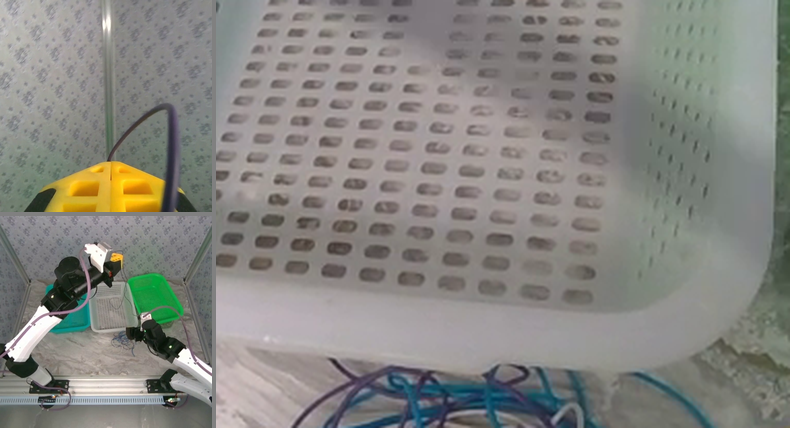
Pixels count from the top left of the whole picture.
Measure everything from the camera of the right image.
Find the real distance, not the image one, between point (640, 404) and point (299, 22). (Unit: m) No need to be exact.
0.23
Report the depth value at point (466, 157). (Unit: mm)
326
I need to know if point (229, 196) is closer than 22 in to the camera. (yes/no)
Yes.
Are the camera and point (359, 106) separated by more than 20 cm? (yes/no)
Yes.
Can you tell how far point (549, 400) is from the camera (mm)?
287
